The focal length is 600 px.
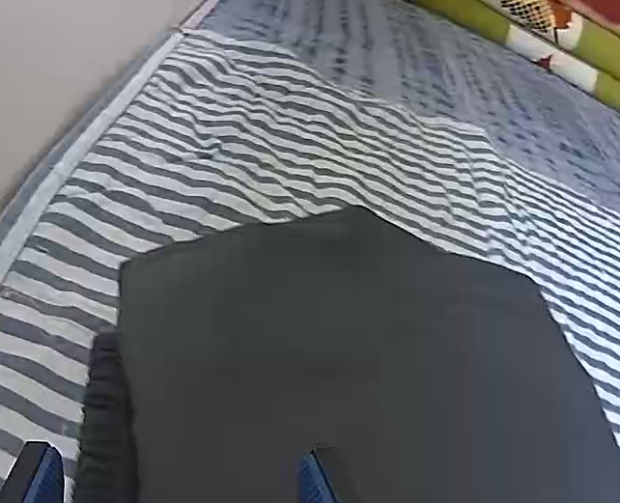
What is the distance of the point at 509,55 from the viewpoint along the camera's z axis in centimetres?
117.8

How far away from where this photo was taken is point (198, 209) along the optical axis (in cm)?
42.2

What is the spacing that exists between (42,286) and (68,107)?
0.524ft

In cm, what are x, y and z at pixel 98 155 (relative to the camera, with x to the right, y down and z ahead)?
(-15.6, -7.4, 42.1)

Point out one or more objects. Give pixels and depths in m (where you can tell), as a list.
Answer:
- dark grey folded pants (352,416)
- striped bed (275,126): 0.553 m

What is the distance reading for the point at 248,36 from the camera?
725 mm

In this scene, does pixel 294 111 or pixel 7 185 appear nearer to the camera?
pixel 7 185

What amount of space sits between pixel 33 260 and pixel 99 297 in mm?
49

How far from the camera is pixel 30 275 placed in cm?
31.8

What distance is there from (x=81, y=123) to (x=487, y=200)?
404 millimetres

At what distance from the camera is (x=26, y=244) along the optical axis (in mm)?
333

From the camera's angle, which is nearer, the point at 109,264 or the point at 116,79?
the point at 109,264

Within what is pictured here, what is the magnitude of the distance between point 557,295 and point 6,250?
18.25 inches

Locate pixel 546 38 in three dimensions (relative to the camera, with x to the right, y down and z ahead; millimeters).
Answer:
(534, -461, 1168)

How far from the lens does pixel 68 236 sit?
0.35 meters

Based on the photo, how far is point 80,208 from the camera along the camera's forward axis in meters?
0.37

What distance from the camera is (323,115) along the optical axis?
61.2 centimetres
